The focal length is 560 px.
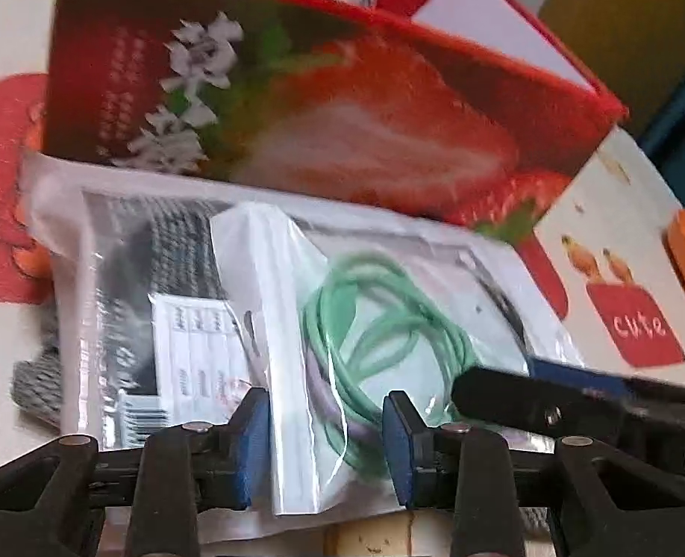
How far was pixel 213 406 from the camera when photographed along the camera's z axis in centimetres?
15.2

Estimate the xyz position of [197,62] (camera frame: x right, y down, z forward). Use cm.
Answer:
(-5.7, -8.5, 20.4)

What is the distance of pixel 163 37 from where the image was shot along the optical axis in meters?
0.191

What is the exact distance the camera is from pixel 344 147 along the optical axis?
0.264 m

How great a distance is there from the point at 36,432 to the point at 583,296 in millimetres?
357

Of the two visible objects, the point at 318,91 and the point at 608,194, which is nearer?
the point at 318,91

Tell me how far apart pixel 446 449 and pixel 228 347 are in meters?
0.081

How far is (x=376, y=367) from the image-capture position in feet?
0.595

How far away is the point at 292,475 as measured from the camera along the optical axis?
142mm

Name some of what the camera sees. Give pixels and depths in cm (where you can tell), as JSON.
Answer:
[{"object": "open strawberry box", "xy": [321, 96], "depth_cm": 23.6}, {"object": "clear cable bag", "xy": [336, 358]}]

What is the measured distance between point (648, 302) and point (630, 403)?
1.082ft

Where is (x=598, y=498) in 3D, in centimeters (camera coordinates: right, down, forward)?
(3.9, 3.4, 7.5)

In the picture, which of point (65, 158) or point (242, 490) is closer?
point (242, 490)

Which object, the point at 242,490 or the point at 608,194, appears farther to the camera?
the point at 608,194

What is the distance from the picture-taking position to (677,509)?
6.7cm

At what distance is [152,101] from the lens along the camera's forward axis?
0.213m

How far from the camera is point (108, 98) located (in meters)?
0.205

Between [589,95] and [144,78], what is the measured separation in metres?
0.229
